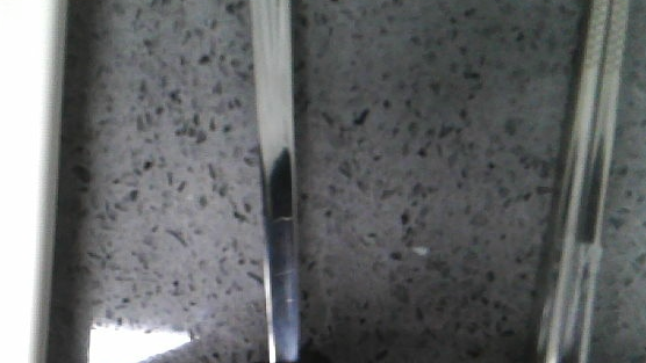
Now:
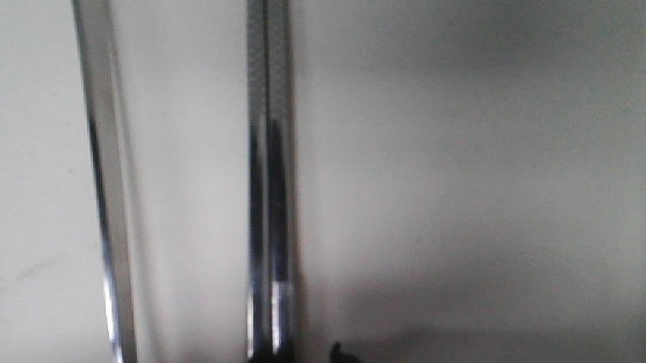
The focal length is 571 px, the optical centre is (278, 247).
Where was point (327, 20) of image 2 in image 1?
out of view
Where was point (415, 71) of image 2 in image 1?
out of view
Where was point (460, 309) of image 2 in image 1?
out of view
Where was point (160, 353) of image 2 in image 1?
out of view
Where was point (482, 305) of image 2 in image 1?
out of view
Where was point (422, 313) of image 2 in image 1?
out of view
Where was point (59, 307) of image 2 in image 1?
out of view
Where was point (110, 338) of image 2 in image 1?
out of view
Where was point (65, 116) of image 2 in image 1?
out of view
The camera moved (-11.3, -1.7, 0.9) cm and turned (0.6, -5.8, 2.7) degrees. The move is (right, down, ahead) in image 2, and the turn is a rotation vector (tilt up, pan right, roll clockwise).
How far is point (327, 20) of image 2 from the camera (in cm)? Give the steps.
Match in image 1: out of view, so can't triangulate
Depth by eye ≈ 12.3 cm
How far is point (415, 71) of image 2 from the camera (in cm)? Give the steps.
Match in image 1: out of view, so can't triangulate
Depth by eye ≈ 12.2 cm
